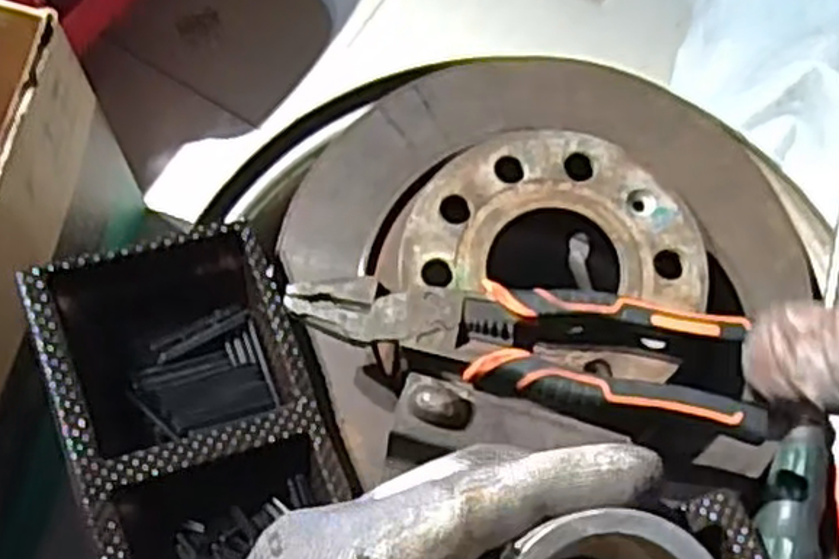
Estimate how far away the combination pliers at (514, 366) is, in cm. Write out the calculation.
Opposite edges: (304, 322), (761, 407)
Actual size across the line of sight ≈ 21.3 cm
Apparent size = √((761 − 304)² + (407 − 322)²) = 465 px
Focal length ≈ 960 px
Distance = focal length × actual size ÷ apparent size = 960 × 21.3 ÷ 465 = 44.0 cm
